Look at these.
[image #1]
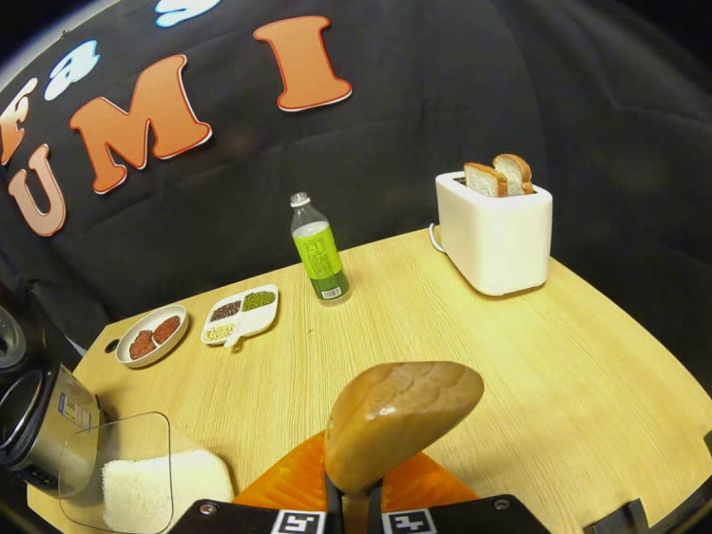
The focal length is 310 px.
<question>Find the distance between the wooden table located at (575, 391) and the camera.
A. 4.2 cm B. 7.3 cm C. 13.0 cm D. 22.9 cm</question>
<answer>D</answer>
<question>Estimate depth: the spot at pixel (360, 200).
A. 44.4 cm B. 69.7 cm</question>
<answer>B</answer>
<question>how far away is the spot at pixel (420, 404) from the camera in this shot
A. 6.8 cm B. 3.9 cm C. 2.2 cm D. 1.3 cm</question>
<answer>A</answer>
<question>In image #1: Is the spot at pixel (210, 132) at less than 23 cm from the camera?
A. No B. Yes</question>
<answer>A</answer>
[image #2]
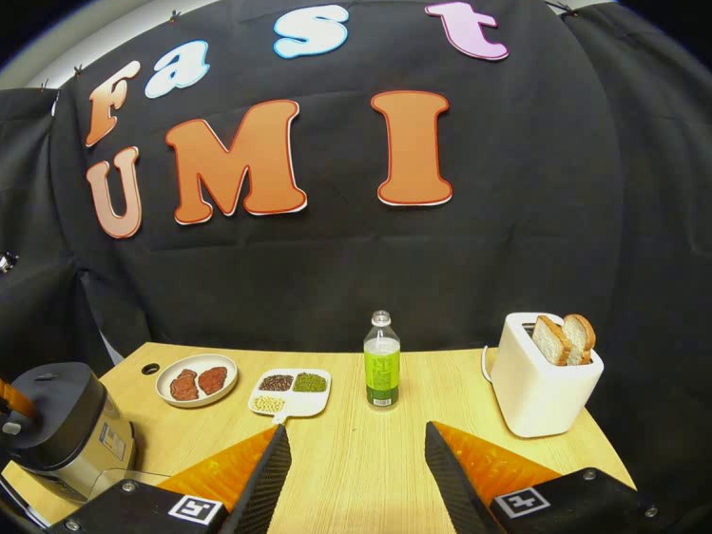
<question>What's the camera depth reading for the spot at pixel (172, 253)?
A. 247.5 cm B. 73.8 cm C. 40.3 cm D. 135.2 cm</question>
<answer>B</answer>
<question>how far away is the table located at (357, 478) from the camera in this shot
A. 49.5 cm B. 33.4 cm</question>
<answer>B</answer>
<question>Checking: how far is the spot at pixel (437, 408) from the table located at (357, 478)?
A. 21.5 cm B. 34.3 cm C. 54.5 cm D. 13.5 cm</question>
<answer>A</answer>
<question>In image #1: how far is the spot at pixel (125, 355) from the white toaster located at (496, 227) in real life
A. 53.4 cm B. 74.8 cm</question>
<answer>B</answer>
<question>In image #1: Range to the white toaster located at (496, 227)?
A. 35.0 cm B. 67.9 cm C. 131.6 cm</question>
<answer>A</answer>
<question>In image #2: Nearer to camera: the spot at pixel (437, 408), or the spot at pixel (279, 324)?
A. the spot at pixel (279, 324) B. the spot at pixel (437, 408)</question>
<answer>B</answer>
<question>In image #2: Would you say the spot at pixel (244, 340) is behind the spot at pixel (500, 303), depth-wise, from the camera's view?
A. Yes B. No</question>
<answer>A</answer>
